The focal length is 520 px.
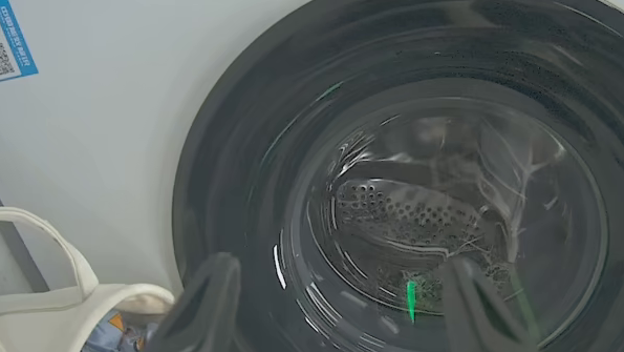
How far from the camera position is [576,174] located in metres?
0.442

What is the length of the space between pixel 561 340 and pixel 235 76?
408 mm

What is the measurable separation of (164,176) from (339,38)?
0.716ft

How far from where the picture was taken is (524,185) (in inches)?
18.72

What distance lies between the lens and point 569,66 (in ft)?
1.272

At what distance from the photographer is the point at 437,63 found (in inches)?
16.26

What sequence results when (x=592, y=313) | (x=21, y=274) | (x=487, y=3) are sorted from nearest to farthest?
(x=487, y=3)
(x=592, y=313)
(x=21, y=274)

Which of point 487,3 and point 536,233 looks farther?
point 536,233

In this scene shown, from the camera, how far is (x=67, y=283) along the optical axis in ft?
1.908

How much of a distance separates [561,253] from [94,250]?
478mm

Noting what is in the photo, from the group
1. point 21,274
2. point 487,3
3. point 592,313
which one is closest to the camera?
point 487,3

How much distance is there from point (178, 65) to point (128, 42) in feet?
0.152

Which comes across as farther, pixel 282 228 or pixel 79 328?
pixel 282 228

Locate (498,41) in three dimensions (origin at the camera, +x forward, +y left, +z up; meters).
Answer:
(0.389, -0.141, 0.102)

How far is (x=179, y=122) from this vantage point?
47.7cm

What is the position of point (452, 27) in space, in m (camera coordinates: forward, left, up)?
(0.387, -0.105, 0.110)

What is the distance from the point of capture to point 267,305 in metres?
0.510

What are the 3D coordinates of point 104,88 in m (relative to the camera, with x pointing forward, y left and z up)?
(0.481, 0.184, 0.076)

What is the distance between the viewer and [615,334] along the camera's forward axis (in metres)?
0.463

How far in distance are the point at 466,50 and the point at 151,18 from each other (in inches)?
10.12

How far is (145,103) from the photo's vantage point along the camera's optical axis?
0.478 meters

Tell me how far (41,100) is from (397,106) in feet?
1.071

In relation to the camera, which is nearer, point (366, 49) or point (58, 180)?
point (366, 49)
